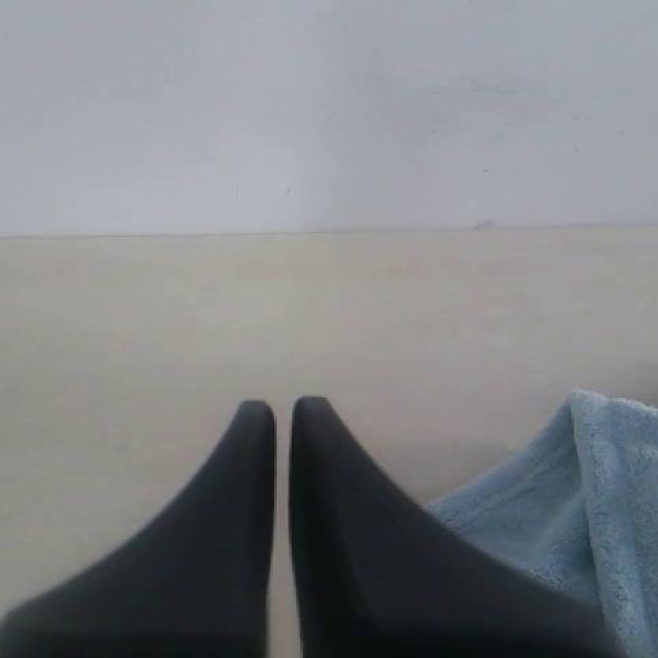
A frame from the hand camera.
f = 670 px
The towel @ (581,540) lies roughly 0.296 metres from the fingertips.
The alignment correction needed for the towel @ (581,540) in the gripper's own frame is 0.154 metres right and 0.170 metres down.
